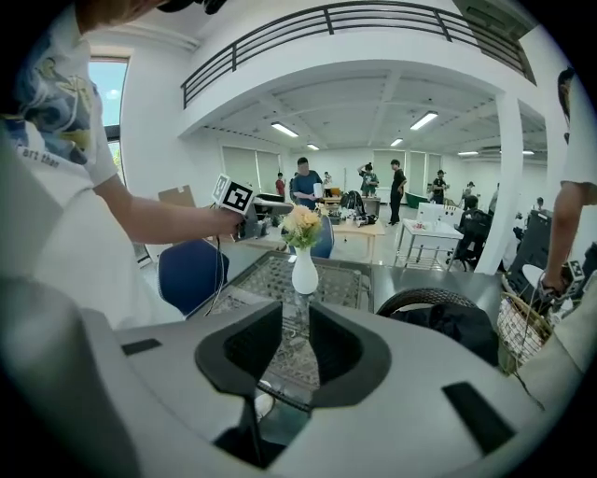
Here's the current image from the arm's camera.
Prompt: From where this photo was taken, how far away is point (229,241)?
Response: It's 3113 millimetres away.

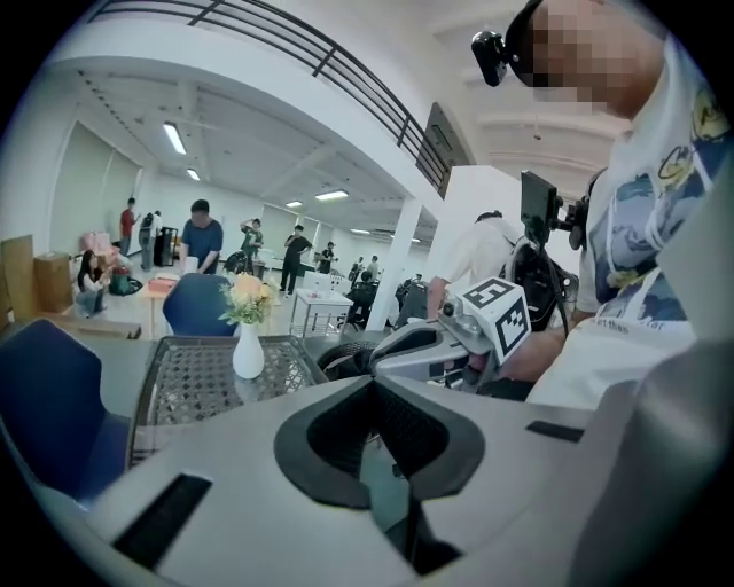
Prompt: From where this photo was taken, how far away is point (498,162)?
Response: It's 4111 millimetres away.

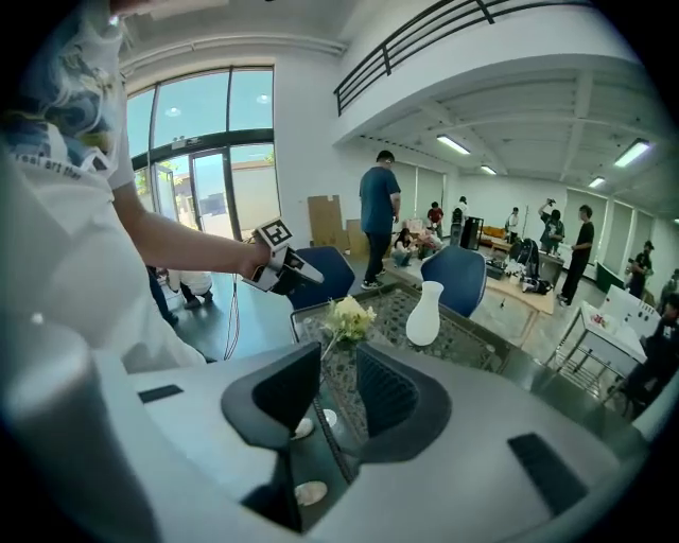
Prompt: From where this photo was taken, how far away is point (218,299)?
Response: It's 2025 millimetres away.

